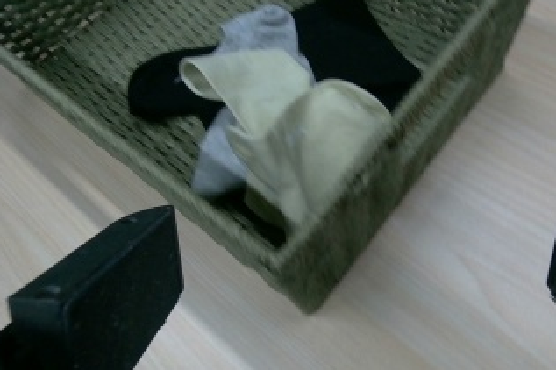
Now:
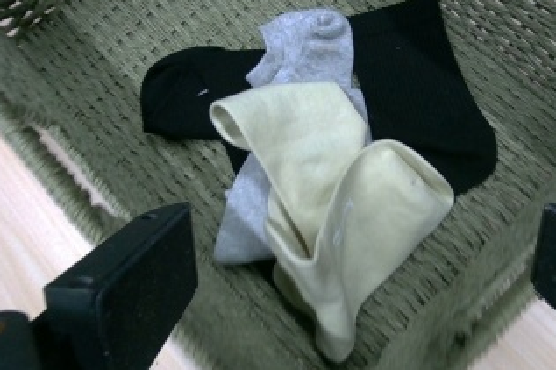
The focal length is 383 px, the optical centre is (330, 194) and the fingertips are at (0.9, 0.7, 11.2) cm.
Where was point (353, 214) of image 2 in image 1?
[307, 138]
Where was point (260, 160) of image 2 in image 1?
[223, 99]
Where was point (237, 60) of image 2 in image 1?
[205, 52]
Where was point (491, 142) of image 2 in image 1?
[417, 76]
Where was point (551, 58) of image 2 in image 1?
[447, 2]
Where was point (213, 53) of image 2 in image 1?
[185, 52]
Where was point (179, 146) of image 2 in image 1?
[161, 125]
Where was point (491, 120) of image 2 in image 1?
[417, 63]
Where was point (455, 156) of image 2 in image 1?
[388, 89]
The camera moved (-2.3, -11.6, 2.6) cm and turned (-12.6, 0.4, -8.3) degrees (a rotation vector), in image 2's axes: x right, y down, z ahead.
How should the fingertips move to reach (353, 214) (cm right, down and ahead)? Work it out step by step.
Same point in image 1: (307, 138)
Lens distortion: small
With the camera's turn undone = (307, 138) rotated by (12.6, -0.4, 8.3) degrees = (318, 45)
Disparity in y = 45 - 214 = -169 px
Pixels from centre = 45 - 194 = -149 px
Depth = (focal length * move down - pixels from centre * move ahead) / disparity = (383 * (-11.6) - (-149) * 2.6) / (-169) = (-4442.8 - (-387.4)) / (-169) = -4055.4 / (-169) = 24.0 cm
Right of the camera = (x - centre x) * depth / focal length = (353 - 330) * 24.0 / 383 = 1.4 cm
Down from the camera = (y - centre y) * depth / focal length = (214 - 194) * 24.0 / 383 = 1.3 cm
From the fingertips = (right, down, depth) - fingertips = (1.4, 1.3, 24.0) - (0.9, 0.7, 11.2) = (0.5, 0.6, 12.8) cm
If I closed now, would that point be between the fingertips? no
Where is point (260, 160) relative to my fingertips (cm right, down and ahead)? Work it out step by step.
Same point in image 1: (223, 99)
Lens distortion: small
With the camera's turn undone = (223, 99) rotated by (12.6, -0.4, 8.3) degrees = (233, -14)
Disparity in y = -14 - 160 = -174 px
Pixels from centre = -14 - 194 = -208 px
Depth = (focal length * move down - pixels from centre * move ahead) / disparity = (383 * (-11.6) - (-208) * 2.6) / (-174) = (-4442.8 - (-540.8)) / (-174) = -3902 / (-174) = 22.4 cm
Right of the camera = (x - centre x) * depth / focal length = (260 - 330) * 22.4 / 383 = -4.1 cm
Down from the camera = (y - centre y) * depth / focal length = (160 - 194) * 22.4 / 383 = -2.0 cm
From the fingertips = (right, down, depth) - fingertips = (-4.1, -2.0, 22.4) - (0.9, 0.7, 11.2) = (-5.0, -2.7, 11.2) cm
If I closed now, would that point be between the fingertips? no
